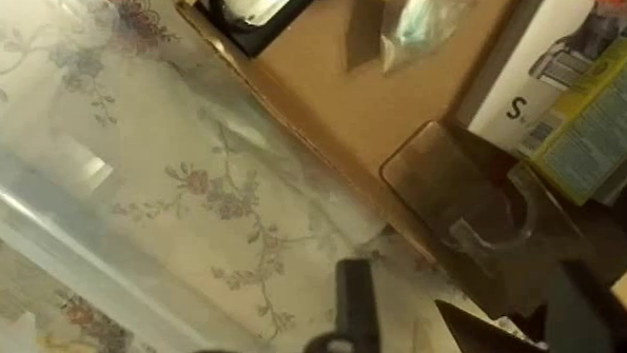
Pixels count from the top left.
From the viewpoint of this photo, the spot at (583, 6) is 44.1 centimetres away.
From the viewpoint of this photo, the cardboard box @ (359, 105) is 46.7 centimetres away.
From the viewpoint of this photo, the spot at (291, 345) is 50.6 centimetres away.
